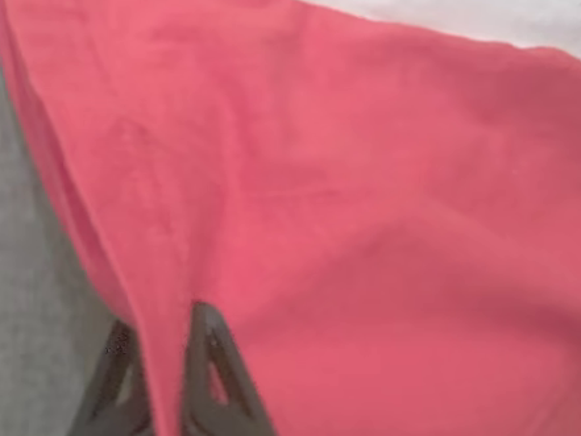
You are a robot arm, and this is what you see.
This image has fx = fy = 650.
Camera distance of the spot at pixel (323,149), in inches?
5.9 in

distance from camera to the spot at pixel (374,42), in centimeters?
17.6 cm

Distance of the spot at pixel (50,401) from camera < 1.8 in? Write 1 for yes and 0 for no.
0

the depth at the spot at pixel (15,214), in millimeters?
118 mm

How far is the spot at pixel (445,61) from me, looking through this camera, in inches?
7.3 in

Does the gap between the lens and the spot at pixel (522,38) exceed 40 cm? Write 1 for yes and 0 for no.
0

